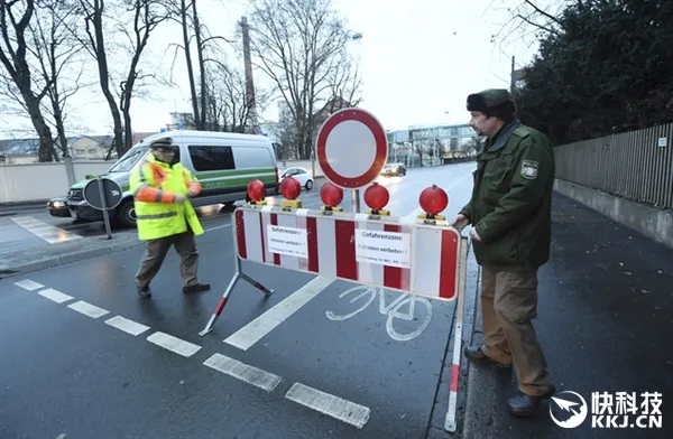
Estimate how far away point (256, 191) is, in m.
3.435
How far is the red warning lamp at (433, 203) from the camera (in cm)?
230.1
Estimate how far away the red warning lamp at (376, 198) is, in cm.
252.7
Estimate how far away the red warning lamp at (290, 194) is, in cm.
313.5
